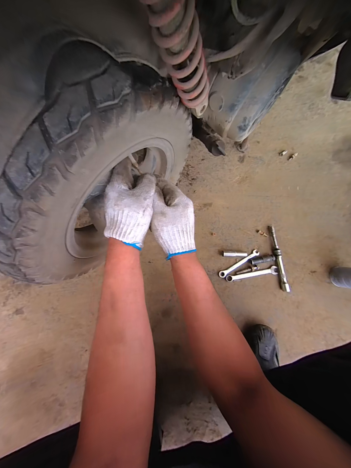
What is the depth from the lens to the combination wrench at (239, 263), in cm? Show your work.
Opposite edges: (219, 276), (258, 251)
True size across the line of sight ≈ 15.7 cm
Apparent size = sqrt((258 - 219)^2 + (276 - 251)^2) = 46 px
Focal length ≈ 170 px
Distance from the camera = focal length * true size / apparent size = 170 * 15.7 / 46 = 58.0 cm
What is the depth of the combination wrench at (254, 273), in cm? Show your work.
Opposite edges: (226, 277), (277, 269)
True size across the line of sight ≈ 17.2 cm
Apparent size = sqrt((277 - 226)^2 + (277 - 269)^2) = 52 px
Distance from the camera = focal length * true size / apparent size = 170 * 17.2 / 52 = 56.2 cm
